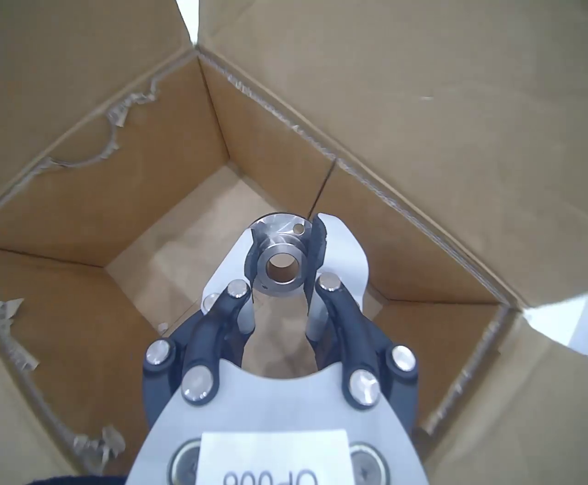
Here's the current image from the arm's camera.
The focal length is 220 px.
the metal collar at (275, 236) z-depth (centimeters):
12.5
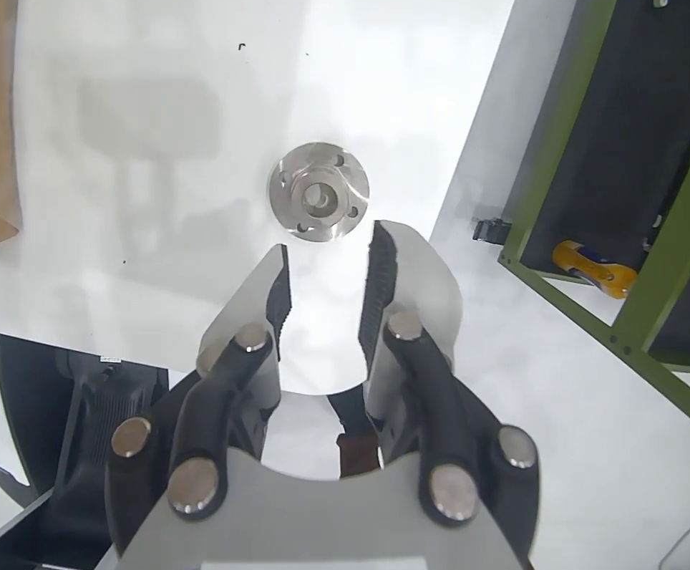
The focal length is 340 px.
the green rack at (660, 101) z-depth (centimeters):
65.5
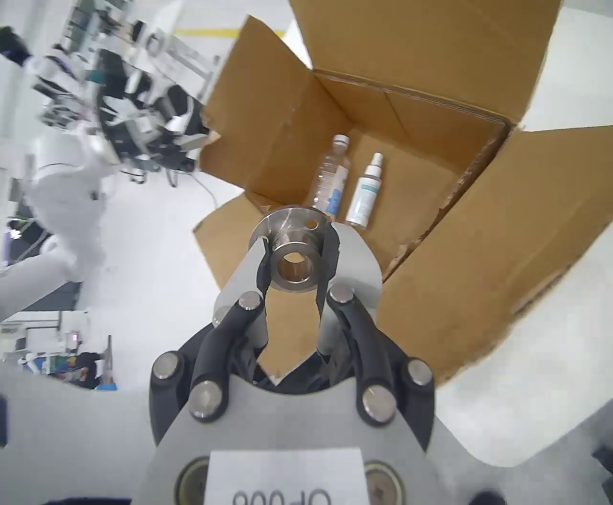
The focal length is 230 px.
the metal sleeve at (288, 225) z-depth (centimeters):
12.6
